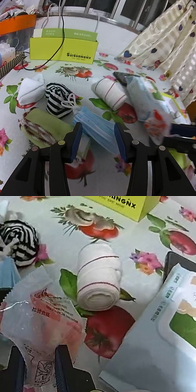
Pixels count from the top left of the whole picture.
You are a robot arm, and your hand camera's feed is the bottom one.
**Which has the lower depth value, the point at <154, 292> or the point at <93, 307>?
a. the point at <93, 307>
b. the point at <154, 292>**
a. the point at <93, 307>

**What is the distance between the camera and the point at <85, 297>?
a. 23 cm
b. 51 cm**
a. 23 cm

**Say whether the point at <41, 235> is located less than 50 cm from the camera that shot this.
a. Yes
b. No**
a. Yes

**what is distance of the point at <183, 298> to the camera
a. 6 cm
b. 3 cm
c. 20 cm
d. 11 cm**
c. 20 cm

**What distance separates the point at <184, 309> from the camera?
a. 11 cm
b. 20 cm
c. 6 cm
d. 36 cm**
b. 20 cm

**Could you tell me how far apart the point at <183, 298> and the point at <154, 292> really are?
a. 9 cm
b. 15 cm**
a. 9 cm

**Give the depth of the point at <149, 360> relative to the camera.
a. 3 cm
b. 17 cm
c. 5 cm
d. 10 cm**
b. 17 cm

